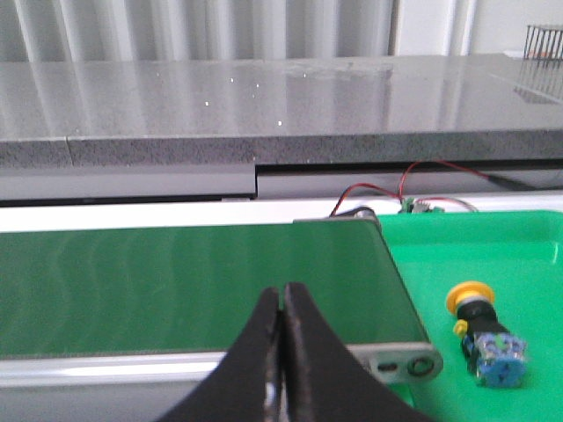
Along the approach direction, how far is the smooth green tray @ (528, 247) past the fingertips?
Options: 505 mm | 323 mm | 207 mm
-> 323 mm
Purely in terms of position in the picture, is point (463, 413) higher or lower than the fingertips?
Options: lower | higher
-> lower
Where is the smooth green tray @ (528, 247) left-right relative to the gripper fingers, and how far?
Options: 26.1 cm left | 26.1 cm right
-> 26.1 cm right
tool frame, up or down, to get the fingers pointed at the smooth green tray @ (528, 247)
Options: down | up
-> down
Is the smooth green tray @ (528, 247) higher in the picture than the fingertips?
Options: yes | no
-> yes
